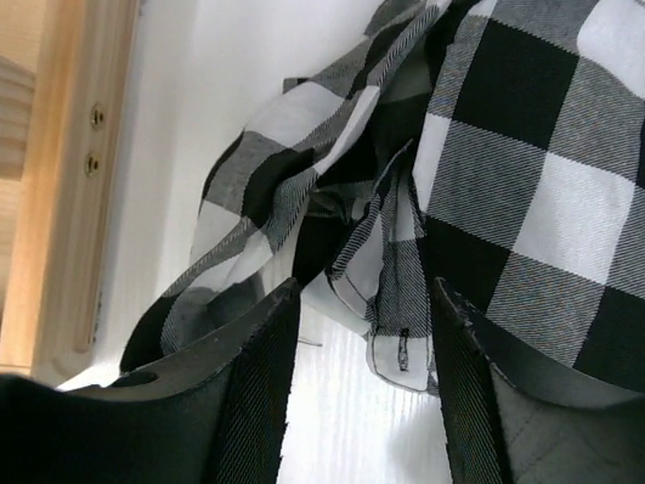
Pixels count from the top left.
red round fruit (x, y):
not in the image
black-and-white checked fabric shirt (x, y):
x=570, y=170
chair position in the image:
chair not found
